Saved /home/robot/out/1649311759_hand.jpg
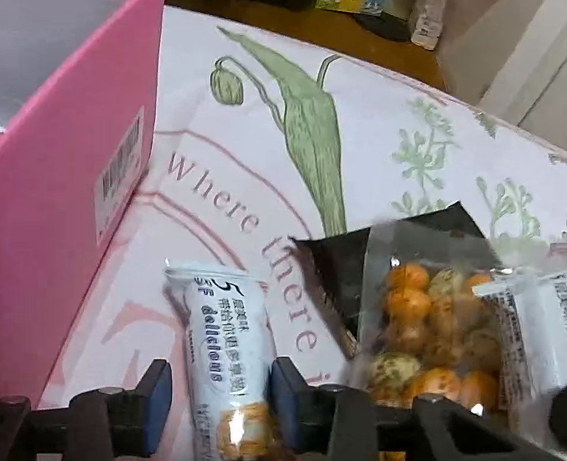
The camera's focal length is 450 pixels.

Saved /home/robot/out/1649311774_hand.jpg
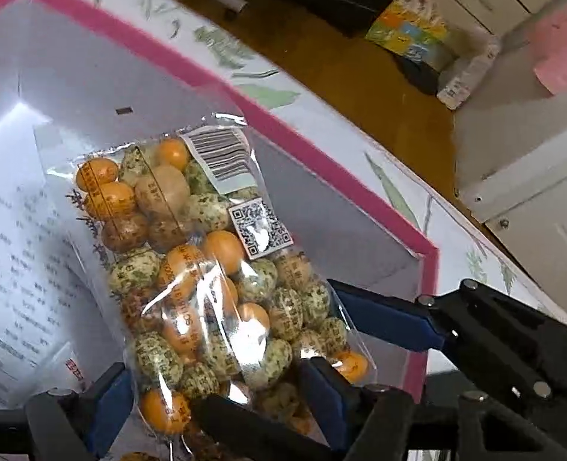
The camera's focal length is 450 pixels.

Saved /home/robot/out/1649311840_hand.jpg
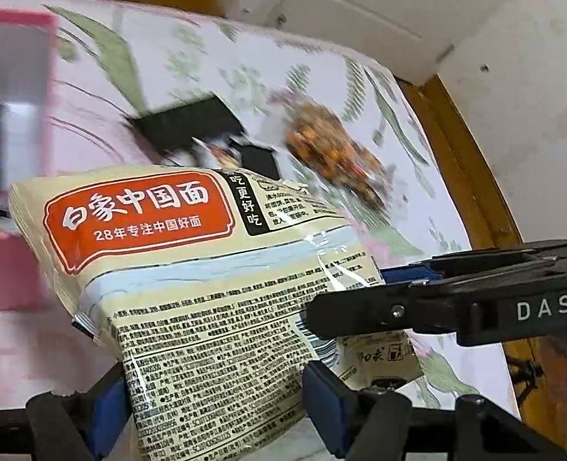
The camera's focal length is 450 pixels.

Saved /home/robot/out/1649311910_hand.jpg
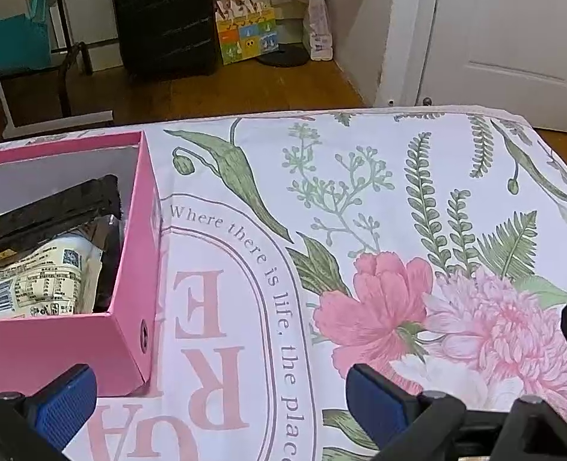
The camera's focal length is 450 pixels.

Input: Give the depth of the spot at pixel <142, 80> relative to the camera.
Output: approx. 63.1 in
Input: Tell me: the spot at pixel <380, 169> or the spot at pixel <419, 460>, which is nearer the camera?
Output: the spot at pixel <419, 460>
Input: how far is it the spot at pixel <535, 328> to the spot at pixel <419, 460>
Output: approx. 14.9 in
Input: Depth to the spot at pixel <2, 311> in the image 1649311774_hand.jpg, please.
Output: approx. 8.2 in
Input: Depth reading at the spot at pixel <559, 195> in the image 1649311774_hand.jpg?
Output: approx. 48.2 in
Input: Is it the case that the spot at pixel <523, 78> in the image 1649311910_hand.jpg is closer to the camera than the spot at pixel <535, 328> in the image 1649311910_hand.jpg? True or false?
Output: false
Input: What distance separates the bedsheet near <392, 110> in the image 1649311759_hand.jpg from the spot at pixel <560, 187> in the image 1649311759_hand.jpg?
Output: approx. 6.8 in
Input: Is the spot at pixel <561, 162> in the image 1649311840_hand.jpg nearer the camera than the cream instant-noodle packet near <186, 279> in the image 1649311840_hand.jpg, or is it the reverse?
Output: the cream instant-noodle packet near <186, 279> in the image 1649311840_hand.jpg
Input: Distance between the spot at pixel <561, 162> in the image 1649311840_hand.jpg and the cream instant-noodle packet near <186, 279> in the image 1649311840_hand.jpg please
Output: approx. 66.2 in
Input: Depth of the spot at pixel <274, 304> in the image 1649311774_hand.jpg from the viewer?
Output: approx. 6.4 in
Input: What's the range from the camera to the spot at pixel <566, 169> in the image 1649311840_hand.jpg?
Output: approx. 55.4 in
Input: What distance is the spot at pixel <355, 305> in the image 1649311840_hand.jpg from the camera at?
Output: approx. 6.7 in
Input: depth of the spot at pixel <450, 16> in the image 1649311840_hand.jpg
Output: approx. 62.0 in
